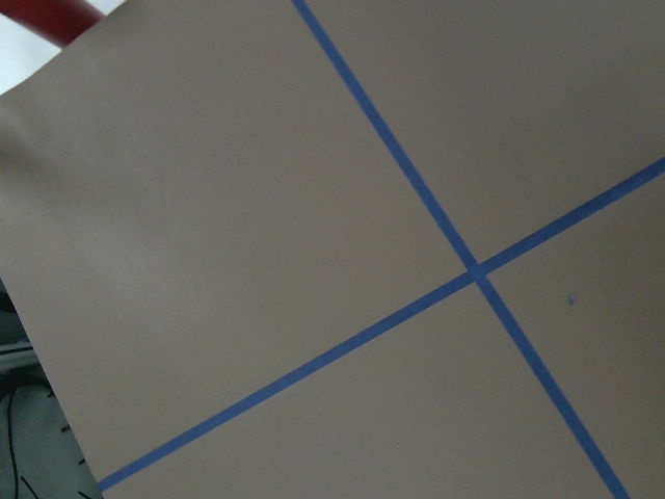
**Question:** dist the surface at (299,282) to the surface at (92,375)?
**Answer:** Straight line: 223 mm.

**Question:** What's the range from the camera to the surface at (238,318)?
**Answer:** I'd say 429 mm.

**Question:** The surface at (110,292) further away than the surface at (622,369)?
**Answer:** yep

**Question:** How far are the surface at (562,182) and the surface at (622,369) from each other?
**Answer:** Roughly 147 mm in a straight line.

